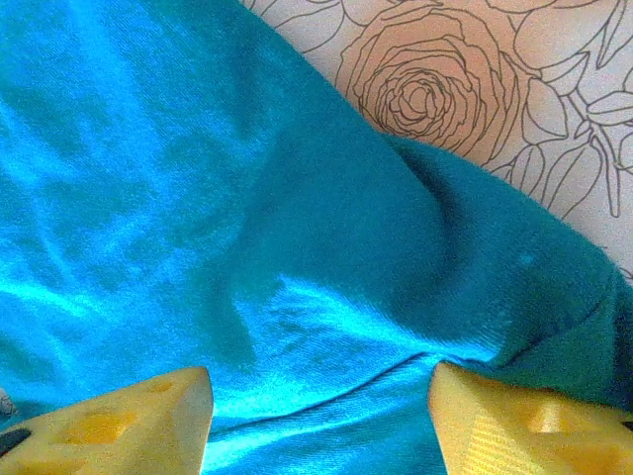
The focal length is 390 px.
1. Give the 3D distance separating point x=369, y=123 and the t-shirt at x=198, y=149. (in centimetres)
~4.2 centimeters
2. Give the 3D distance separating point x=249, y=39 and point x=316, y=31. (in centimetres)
~1.5 centimeters
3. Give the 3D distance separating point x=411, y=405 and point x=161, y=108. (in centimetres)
~9.6 centimeters
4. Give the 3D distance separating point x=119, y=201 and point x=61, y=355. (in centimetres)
~6.1 centimeters
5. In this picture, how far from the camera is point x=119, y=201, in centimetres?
Around 10.7 centimeters.
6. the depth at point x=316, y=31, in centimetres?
It's 8.5 centimeters away.
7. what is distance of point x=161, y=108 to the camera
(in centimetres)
Its depth is about 9.5 centimeters.
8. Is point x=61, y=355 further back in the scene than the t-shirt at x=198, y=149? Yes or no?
Yes
